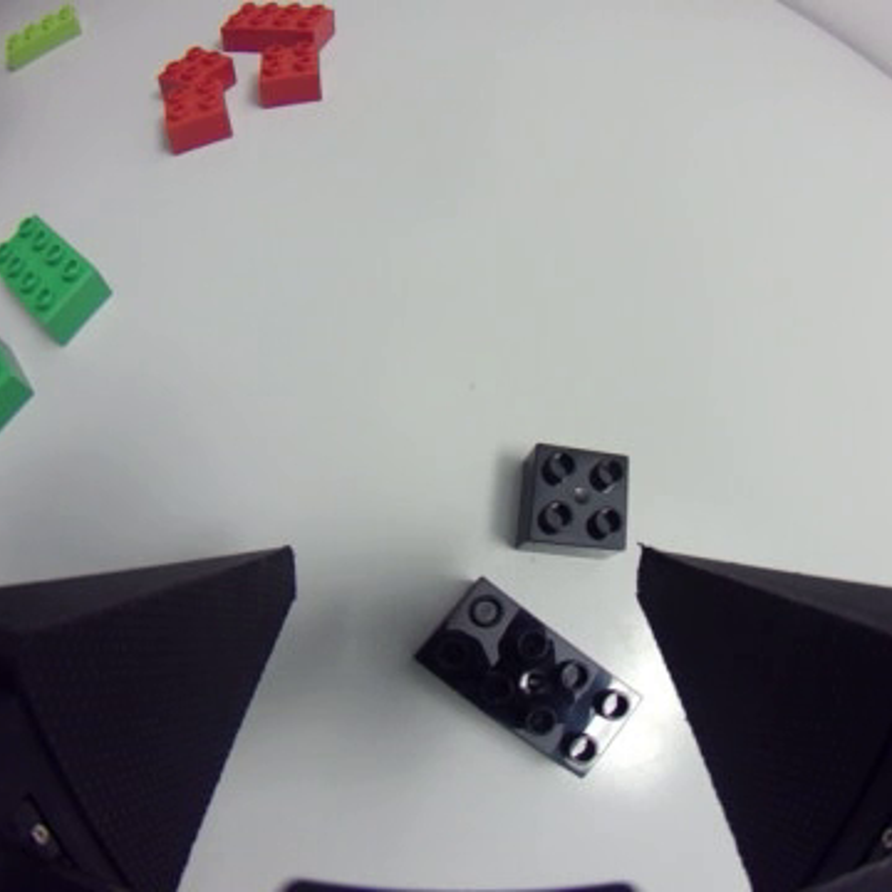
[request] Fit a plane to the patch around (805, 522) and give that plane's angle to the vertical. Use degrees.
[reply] 90
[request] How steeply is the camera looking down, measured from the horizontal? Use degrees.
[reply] 71
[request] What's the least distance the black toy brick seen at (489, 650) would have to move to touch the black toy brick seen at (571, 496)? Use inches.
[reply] 0.6
